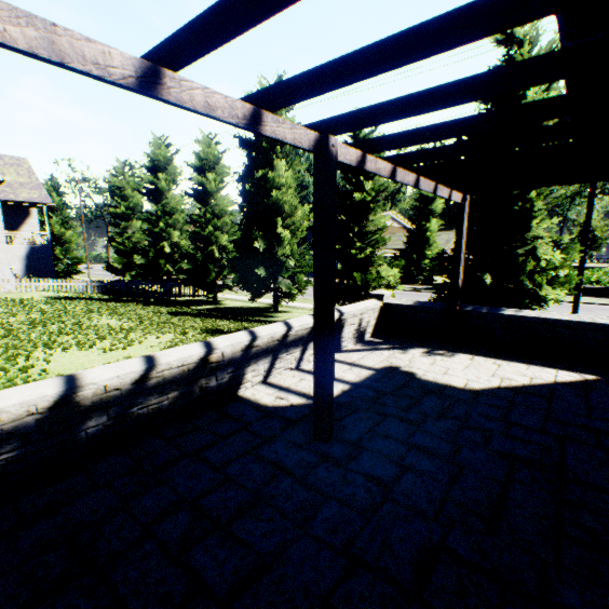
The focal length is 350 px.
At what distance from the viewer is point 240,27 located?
5.31ft

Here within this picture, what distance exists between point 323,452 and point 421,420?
140 cm

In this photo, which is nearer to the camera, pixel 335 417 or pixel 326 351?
pixel 326 351

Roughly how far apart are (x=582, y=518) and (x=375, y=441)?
1709mm

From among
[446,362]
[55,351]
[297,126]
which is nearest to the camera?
[297,126]

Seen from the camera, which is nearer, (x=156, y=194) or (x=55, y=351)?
(x=55, y=351)

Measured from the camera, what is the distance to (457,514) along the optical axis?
268 cm

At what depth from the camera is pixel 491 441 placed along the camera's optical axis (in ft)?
12.2

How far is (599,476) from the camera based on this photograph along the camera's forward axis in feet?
10.4

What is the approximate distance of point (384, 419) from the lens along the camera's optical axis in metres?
4.18

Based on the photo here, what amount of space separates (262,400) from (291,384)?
2.14 feet

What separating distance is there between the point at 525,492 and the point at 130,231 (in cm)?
3185

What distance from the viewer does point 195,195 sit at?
70.7ft

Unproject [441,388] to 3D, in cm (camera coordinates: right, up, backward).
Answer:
(200, -124, -514)

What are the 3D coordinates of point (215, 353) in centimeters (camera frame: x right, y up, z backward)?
(-118, -66, -450)

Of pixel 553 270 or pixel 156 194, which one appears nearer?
pixel 553 270

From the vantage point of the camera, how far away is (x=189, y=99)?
82.4 inches

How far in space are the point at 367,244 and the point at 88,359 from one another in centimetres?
1224

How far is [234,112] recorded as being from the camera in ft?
7.79

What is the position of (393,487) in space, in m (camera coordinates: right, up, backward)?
(0.76, -1.59, -2.97)

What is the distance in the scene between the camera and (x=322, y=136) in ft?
10.4

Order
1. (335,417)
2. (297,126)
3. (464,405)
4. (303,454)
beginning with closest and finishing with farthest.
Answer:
(297,126) < (303,454) < (335,417) < (464,405)

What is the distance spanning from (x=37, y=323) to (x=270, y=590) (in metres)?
11.6
